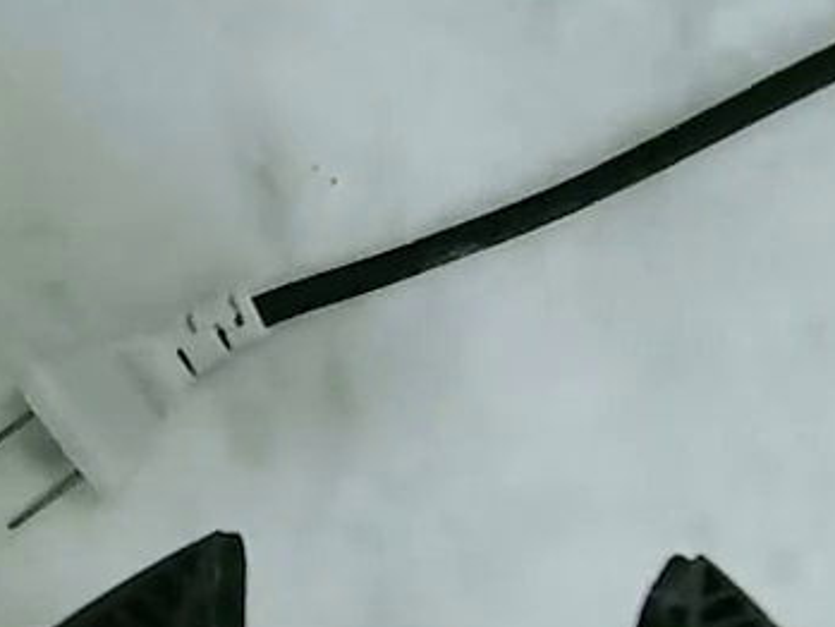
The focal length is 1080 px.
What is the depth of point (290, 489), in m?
0.180
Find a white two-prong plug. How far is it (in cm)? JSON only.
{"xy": [104, 403], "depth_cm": 17.9}
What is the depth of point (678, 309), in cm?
16.3
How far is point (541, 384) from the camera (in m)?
0.169
